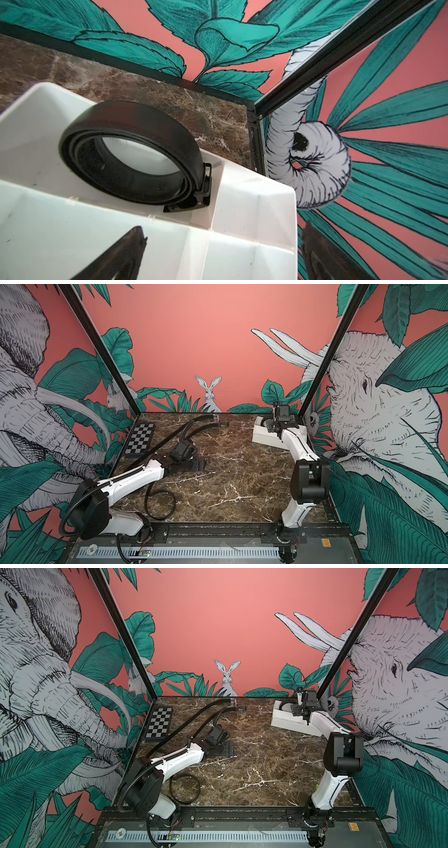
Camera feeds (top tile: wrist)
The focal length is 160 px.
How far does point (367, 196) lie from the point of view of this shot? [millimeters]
about 218 millimeters
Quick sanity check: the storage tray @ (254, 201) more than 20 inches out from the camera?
nope
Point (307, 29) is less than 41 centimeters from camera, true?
yep
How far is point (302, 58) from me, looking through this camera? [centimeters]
about 29.7 centimeters
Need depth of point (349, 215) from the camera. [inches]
about 9.2 inches
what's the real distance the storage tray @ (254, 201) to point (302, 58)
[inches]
about 10.3 inches
